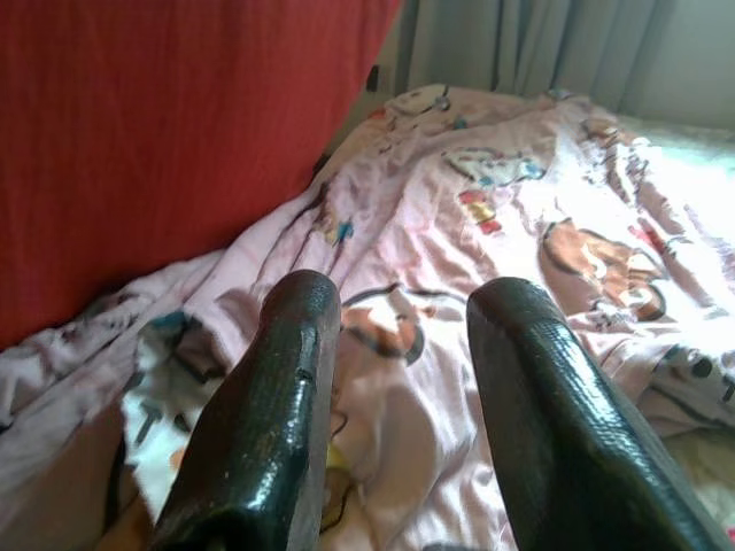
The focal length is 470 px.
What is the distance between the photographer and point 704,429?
461 mm

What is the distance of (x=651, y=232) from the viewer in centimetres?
75.1

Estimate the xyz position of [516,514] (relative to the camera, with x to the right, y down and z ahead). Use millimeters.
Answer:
(24, 40, 76)

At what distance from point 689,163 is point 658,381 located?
0.85m

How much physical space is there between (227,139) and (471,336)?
0.40 meters

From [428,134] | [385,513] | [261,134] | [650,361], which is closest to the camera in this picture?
[385,513]

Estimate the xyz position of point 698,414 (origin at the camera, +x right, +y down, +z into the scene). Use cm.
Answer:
(32.3, 13.9, 44.5)

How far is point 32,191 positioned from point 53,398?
165mm

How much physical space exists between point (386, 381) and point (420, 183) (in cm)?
51.1

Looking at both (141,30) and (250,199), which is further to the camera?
(250,199)

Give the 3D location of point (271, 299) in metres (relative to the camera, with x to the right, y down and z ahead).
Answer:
(-0.021, 0.005, 0.097)

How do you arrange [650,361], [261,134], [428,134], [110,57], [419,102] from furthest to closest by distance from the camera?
[419,102]
[428,134]
[261,134]
[650,361]
[110,57]

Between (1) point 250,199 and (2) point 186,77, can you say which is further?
(1) point 250,199

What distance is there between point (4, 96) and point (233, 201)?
290 millimetres

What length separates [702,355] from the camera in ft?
1.37

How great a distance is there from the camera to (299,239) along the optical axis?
60.4 cm

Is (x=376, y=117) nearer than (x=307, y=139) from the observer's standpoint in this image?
No

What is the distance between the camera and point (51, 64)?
0.841ft

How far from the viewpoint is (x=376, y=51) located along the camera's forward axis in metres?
0.65

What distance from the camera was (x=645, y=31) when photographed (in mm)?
1214

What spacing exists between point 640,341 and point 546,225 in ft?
1.10

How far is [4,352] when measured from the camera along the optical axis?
1.168 feet

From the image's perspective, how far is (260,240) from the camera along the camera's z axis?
0.57 meters
